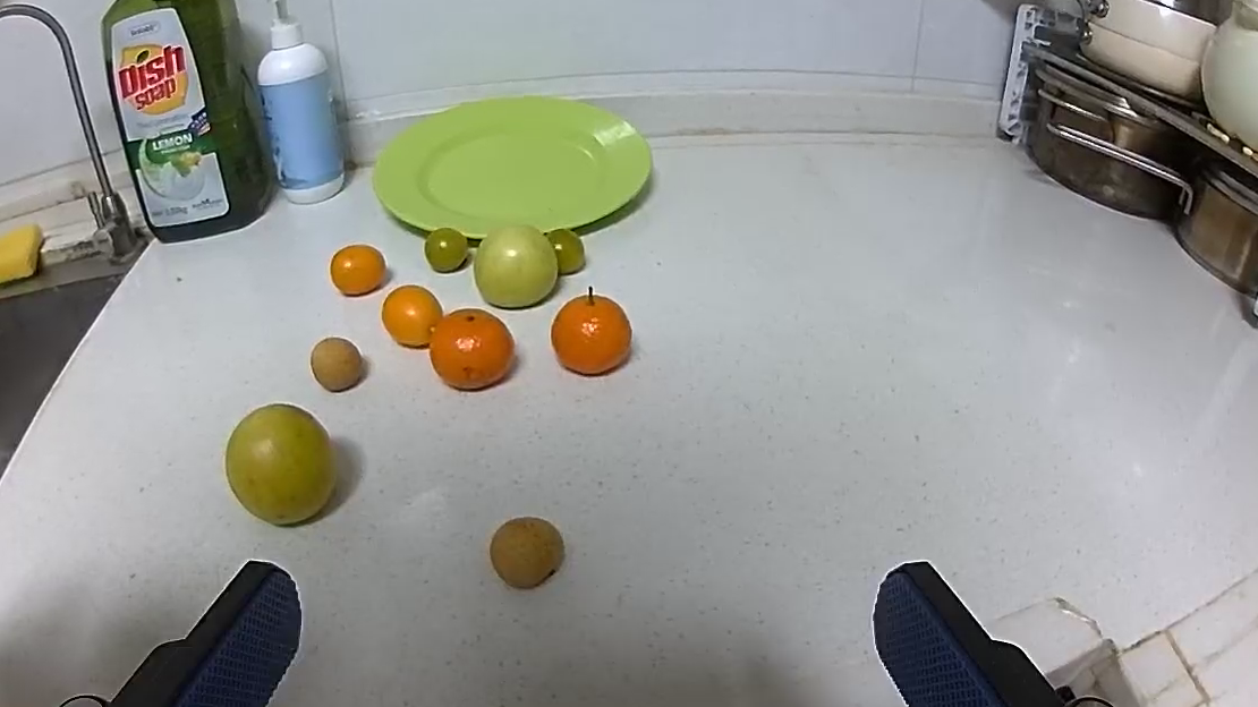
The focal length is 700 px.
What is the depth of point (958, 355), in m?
0.367
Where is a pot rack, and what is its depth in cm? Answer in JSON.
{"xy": [1157, 122], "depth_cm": 47.1}
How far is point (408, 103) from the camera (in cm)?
60.8
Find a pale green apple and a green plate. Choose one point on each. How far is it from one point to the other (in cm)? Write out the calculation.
Pale green apple: pixel (516, 264), depth ≈ 39.3 cm
Green plate: pixel (513, 165), depth ≈ 55.9 cm
Offset across the image ≈ 10.7 cm
Depth offset = 55.9 - 39.3 = 16.6 cm
Straight-line distance = √(offset across the image² + depth offset²) = √(10.7² + 16.6²) = 19.7 cm
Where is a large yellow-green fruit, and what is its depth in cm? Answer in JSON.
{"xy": [280, 463], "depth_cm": 26.0}
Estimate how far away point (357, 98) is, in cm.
59.5
